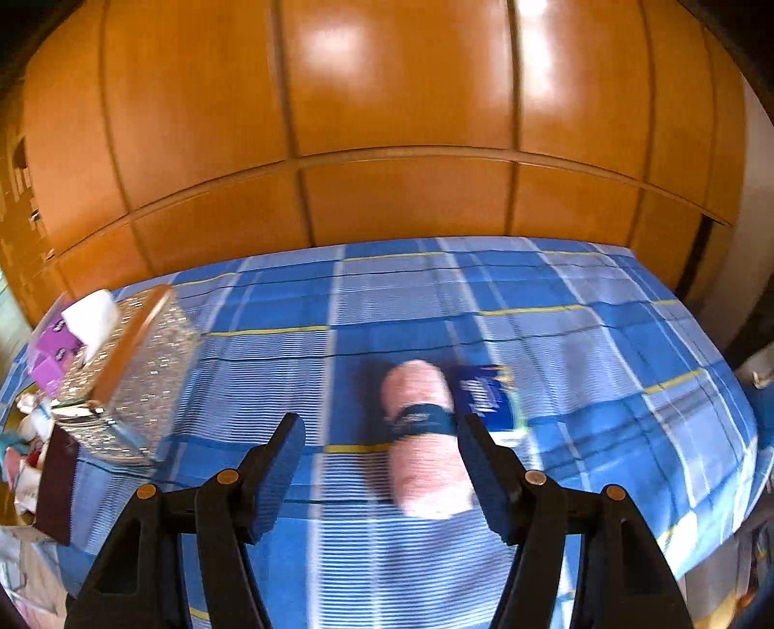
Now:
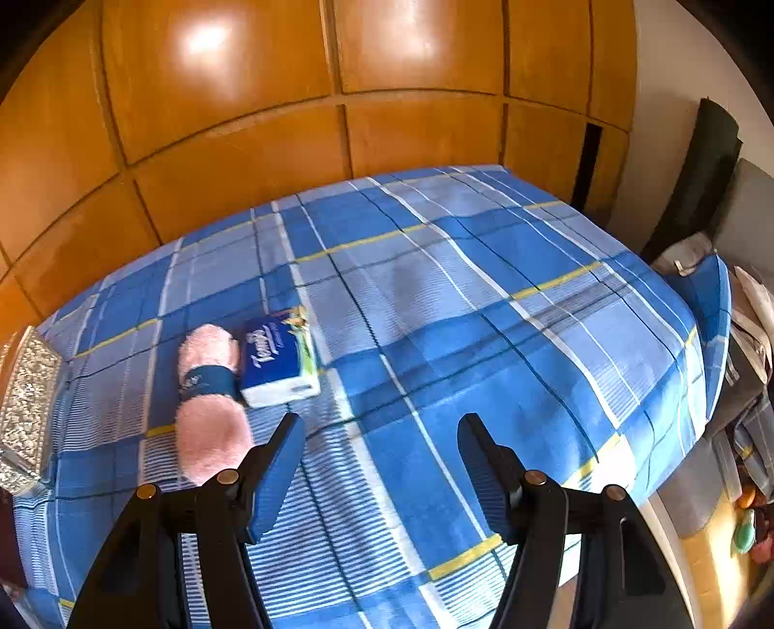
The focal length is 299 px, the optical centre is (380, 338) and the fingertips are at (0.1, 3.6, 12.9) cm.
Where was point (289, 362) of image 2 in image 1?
[505, 416]
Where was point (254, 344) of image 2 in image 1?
[470, 392]
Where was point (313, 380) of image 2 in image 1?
[520, 435]
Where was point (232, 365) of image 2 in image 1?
[451, 407]
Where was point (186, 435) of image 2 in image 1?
[415, 469]
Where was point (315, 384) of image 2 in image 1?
[519, 438]
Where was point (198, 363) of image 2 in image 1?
[423, 400]
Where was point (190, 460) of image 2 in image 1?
[415, 493]
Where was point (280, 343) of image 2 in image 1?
[499, 399]
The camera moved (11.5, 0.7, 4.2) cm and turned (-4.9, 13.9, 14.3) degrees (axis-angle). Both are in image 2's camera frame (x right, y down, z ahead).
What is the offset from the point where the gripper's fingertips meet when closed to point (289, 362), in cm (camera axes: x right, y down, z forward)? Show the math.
Match in image 1: (505, 416)
Lens distortion: too large to triangulate
Estimated depth ≈ 19.2 cm
Right of the camera ≈ -6.0 cm
Down from the camera ≈ 1.6 cm
From the fingertips = (right, down, depth) - fingertips = (-6.0, 1.6, 19.2) - (0.1, 3.6, 12.9) = (-6.1, -2.0, 6.3) cm
Between the fingers? no
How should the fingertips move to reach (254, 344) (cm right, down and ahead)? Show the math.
Match in image 1: (470, 392)
Lens distortion: too large to triangulate
Estimated depth ≈ 20.4 cm
Right of the camera ≈ -9.2 cm
Down from the camera ≈ 0.4 cm
From the fingertips = (right, down, depth) - fingertips = (-9.2, 0.4, 20.4) - (0.1, 3.6, 12.9) = (-9.3, -3.2, 7.5) cm
Between the fingers? no
